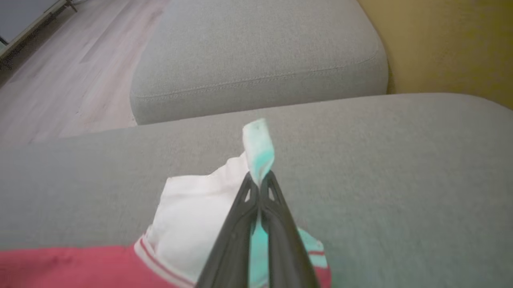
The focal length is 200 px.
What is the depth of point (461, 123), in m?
0.219
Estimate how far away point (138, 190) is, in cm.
23.6
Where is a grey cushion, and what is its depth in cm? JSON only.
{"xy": [256, 60], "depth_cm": 38.3}
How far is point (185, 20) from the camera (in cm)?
51.4
